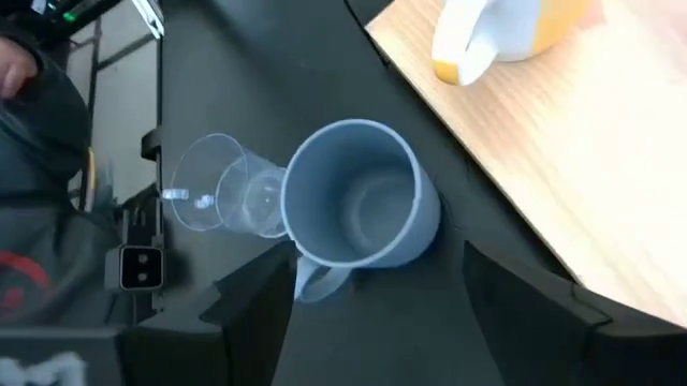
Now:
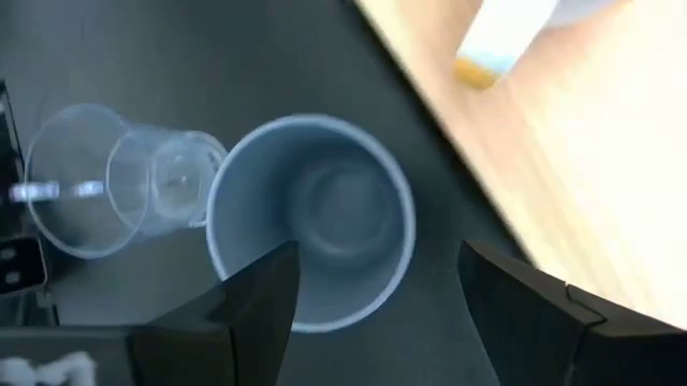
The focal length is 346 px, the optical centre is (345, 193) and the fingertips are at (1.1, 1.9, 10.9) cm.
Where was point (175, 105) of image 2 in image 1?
[269, 135]
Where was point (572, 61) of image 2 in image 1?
[551, 79]
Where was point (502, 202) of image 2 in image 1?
[506, 185]
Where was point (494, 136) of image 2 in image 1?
[492, 133]
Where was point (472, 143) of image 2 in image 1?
[474, 137]
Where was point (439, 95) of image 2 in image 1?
[447, 108]
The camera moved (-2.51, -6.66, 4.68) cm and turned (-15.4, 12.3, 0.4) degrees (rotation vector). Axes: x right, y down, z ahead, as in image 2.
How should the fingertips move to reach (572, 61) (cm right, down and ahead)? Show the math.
In image 1: (551, 79)
Lens distortion: small
With the camera's turn undone = (551, 79) rotated by (15.4, -12.3, -0.4) degrees = (478, -20)
Parallax in x = 478 − 572 = -94 px
Pixels from centre = 478 − 345 = 133 px
Depth = (focal length × move right − pixels from centre × move ahead) ÷ parallax = (346 × (-2.51) − 133 × 4.68) ÷ (-94) = (-868.46 − 622.44) ÷ (-94) = -1490.9 ÷ (-94) = 15.9 cm
Right of the camera ≈ 10.6 cm
Down from the camera ≈ -6.2 cm
Offset = (right, down, depth) − fingertips = (10.6, -6.2, 15.9) − (1.1, 1.9, 10.9) = (9.5, -8.1, 5.0) cm
If I closed now, would that point be between the fingertips? no
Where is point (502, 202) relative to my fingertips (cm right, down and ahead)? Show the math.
In image 1: (506, 185)
Lens distortion: small
With the camera's turn undone = (506, 185) rotated by (15.4, -12.3, -0.4) degrees = (427, 92)
Parallax in y = 92 − 202 = -110 px
Pixels from centre = 92 − 193 = -101 px
Depth = (focal length × move down − pixels from centre × move ahead) ÷ parallax = (346 × (-6.66) − (-101) × 4.68) ÷ (-110) = (-2304.36 − (-472.68)) ÷ (-110) = -1831.68 ÷ (-110) = 16.7 cm
Right of the camera = (x − centre x) × depth ÷ focal length = (502 − 345) × 16.7 ÷ 346 = 7.6 cm
Down from the camera = (y − centre y) × depth ÷ focal length = (202 − 193) × 16.7 ÷ 346 = 0.4 cm
Offset = (right, down, depth) − fingertips = (7.6, 0.4, 16.7) − (1.1, 1.9, 10.9) = (6.5, -1.5, 5.8) cm
If I closed now, would that point be between the fingertips? no
